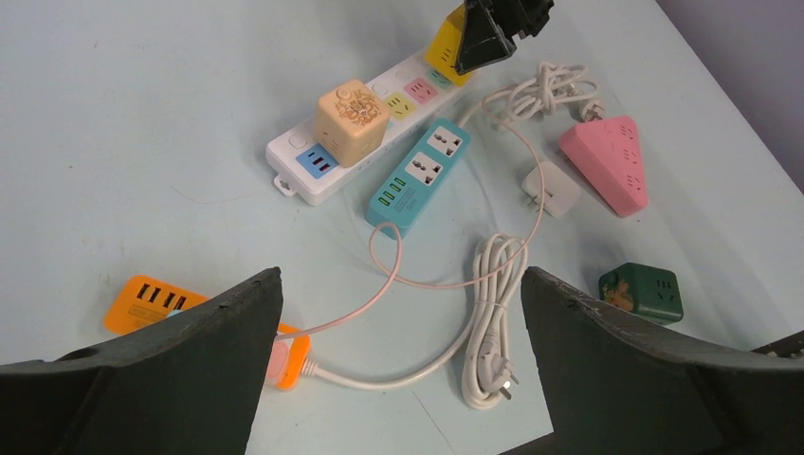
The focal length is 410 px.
How far away from the fingertips is the white plug at (562, 190)? (in centimetres) -> 41.1
How far away from the fingertips is the white power strip at (411, 85)? (in centimetres) -> 40.4
How far away from the fingertips is the blue power strip at (400, 199)? (in centimetres) -> 28.3
